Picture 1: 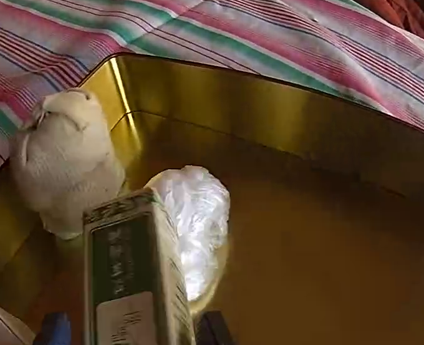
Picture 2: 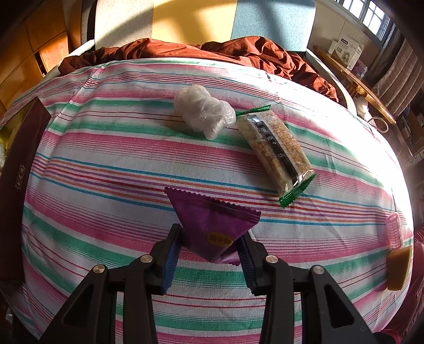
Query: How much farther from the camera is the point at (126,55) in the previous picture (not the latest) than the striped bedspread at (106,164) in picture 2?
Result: 8.6cm
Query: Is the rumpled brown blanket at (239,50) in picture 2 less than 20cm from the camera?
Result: No
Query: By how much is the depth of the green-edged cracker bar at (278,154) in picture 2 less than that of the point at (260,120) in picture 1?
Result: 8.1cm
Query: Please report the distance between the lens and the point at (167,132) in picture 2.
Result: 16.7cm
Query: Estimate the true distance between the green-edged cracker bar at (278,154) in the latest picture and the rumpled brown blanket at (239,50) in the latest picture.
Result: 36.1cm
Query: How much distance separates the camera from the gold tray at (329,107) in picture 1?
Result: 20.2cm
